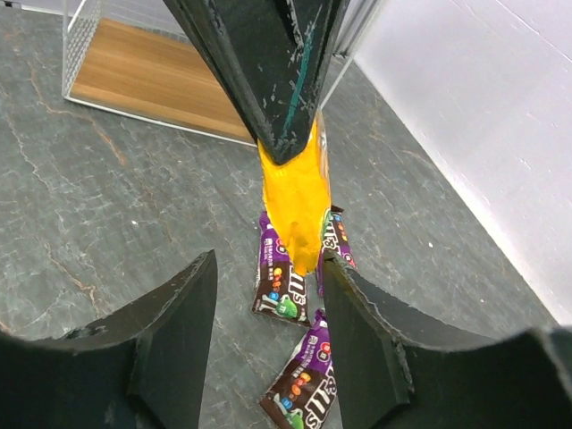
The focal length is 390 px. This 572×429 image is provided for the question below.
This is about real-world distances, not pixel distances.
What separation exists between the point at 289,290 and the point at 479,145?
1.572ft

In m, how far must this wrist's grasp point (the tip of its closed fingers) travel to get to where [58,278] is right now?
0.253

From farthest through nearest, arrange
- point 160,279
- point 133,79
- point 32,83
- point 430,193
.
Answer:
1. point 430,193
2. point 133,79
3. point 32,83
4. point 160,279

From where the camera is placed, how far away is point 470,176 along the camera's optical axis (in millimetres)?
685

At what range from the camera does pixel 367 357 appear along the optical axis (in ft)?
0.259

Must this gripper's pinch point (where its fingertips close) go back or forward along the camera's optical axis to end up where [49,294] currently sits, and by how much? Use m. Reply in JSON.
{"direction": "forward", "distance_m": 0.157}

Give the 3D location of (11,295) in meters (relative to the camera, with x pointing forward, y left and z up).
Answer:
(0.295, 0.217, -0.064)

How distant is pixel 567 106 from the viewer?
0.563 meters

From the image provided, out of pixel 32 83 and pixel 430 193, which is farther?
pixel 430 193

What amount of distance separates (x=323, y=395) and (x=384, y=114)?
56.6 cm

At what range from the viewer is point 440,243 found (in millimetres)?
565

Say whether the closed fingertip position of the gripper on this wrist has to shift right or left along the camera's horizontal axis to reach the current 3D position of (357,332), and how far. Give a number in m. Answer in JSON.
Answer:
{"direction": "right", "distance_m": 0.023}

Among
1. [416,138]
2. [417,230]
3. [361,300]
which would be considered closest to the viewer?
[361,300]

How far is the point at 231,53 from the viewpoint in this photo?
0.348 ft

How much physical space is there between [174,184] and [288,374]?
235 mm

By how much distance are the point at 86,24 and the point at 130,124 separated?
0.568 feet

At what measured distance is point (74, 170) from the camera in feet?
1.273

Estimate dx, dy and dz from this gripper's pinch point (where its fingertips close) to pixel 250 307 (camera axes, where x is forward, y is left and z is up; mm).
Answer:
(227, 28, -73)

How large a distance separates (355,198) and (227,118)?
8.24 inches

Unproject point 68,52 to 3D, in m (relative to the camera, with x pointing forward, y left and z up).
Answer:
(0.417, 0.241, 0.180)

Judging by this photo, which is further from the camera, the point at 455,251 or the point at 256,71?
the point at 455,251

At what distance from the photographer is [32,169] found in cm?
36.9

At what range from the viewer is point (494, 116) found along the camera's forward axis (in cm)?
64.5

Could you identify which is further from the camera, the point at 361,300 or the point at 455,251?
the point at 455,251

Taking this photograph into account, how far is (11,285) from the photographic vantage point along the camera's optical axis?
299 mm

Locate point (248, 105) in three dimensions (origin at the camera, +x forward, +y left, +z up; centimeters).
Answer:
(11.6, 1.1, 3.3)

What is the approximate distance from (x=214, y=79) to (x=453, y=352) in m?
0.579
